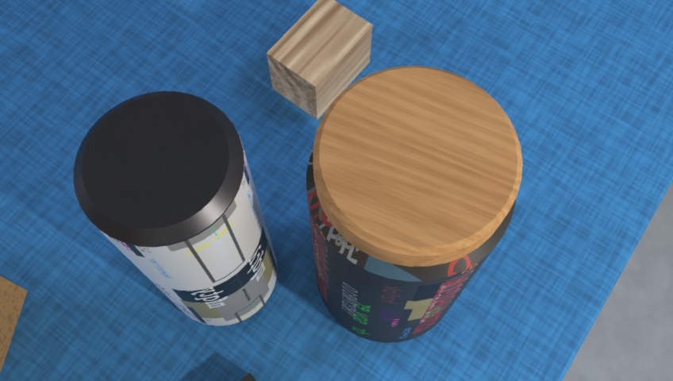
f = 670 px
Compute the depth of the block at (320, 56) in camera coordinates. Tell me briefly. 33.6 cm from the camera.
Is pixel (333, 268) farther from the camera than the jar at (408, 198), or is it the other way around? Answer in a sentence. My answer is pixel (333, 268).
which one is more distant the can at (179, 203) or pixel (286, 327)
Answer in a sentence. Pixel (286, 327) is the farther one.
Range to pixel (77, 135)? Answer in a sentence. It's roughly 35.8 cm from the lens.
What's the distance between pixel (195, 139) and the block at (320, 56)? Tell me briefly. About 14.3 cm.
Let me know the depth of pixel (195, 139). Answer in a sentence. I'd say 20.7 cm.
How far away does pixel (291, 262) sit from the point where this was shot? Tell me briefly. Roughly 33.1 cm from the viewpoint.
I'm trying to tell which is farther from the camera, pixel (306, 94) or pixel (231, 250). Tell me briefly. pixel (306, 94)
